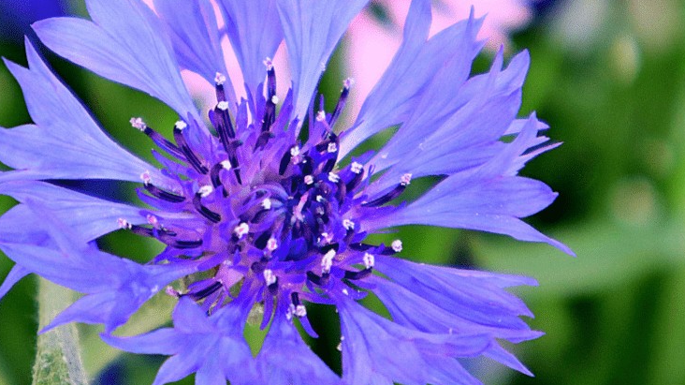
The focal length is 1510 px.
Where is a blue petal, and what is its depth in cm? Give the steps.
Position in the image: (483, 198)
Edges: (364, 227), (546, 186)
Apparent size = sqrt((546 - 364)^2 + (227 - 186)^2) = 187 px
True size ≈ 1.4 cm
Depth = focal length * true size / apparent size = 1510 * 1.4 / 187 = 11.3 cm
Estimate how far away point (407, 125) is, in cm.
12.2
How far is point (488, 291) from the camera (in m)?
0.112
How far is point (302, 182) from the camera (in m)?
0.124
